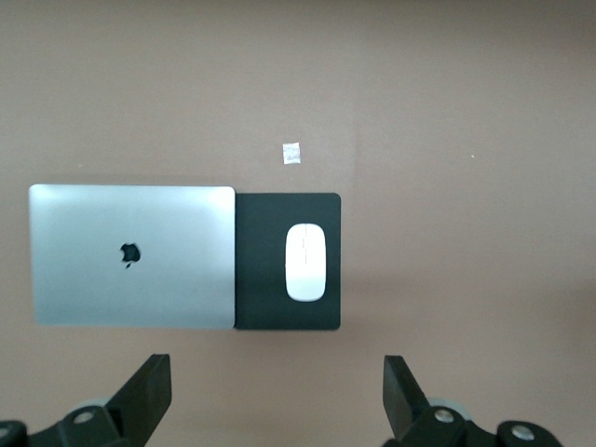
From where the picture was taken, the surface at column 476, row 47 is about 50.6 centimeters away.
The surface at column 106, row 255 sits 52.1 centimeters from the camera.
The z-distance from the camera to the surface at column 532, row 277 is 53.6 centimeters.
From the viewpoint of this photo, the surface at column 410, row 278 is 53.8 centimeters away.
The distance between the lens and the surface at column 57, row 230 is 51.8 centimeters.
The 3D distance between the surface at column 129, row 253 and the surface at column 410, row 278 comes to 41.3 centimeters.
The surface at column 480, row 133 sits 51.7 centimeters from the camera.
